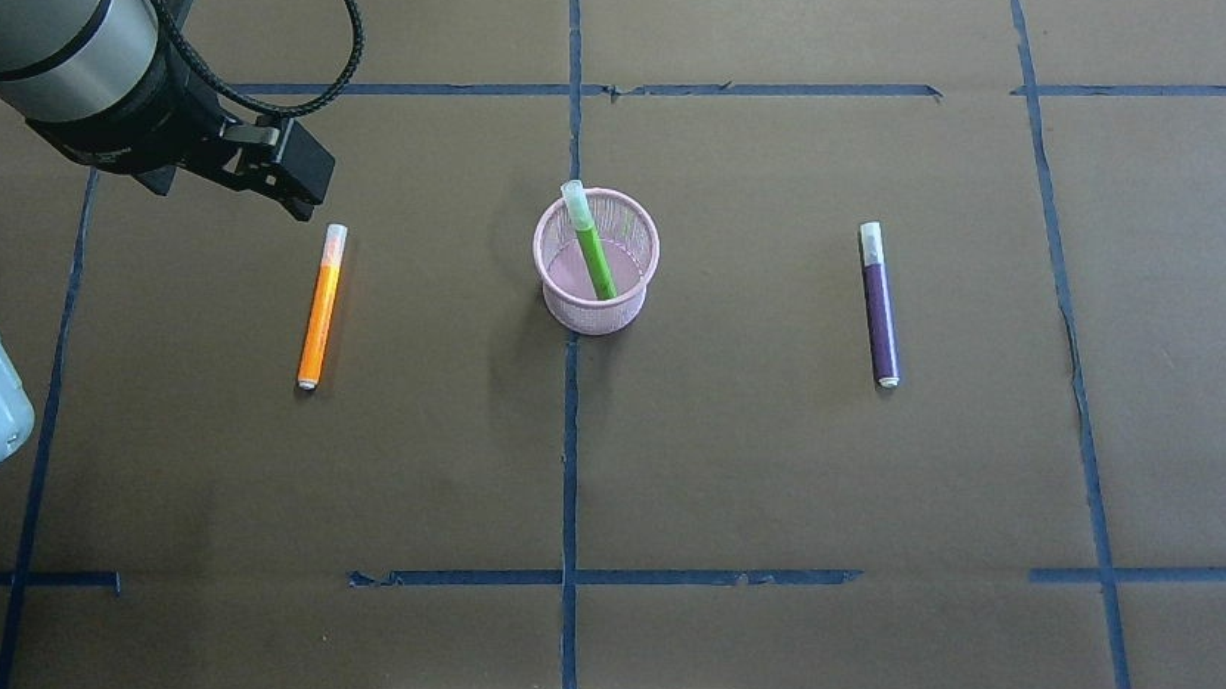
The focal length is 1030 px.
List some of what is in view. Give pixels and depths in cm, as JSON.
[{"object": "green highlighter pen", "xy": [574, 196], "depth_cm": 75.4}, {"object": "purple highlighter pen", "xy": [881, 314], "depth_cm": 81.6}, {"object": "orange highlighter pen", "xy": [334, 245], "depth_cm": 84.1}]
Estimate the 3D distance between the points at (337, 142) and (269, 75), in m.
0.09
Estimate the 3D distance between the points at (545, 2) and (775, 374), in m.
0.39
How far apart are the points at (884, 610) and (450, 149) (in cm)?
49.5
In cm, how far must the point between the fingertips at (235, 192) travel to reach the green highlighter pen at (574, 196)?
24.2
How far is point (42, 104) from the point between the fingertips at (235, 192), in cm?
19.4
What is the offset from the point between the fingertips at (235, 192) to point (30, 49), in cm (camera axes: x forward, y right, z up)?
-22.4, 0.0, 5.0
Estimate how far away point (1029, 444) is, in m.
0.79
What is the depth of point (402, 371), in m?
0.81
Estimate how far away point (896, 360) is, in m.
0.82
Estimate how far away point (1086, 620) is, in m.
0.75
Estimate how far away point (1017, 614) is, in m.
0.75
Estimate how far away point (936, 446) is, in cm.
79.3
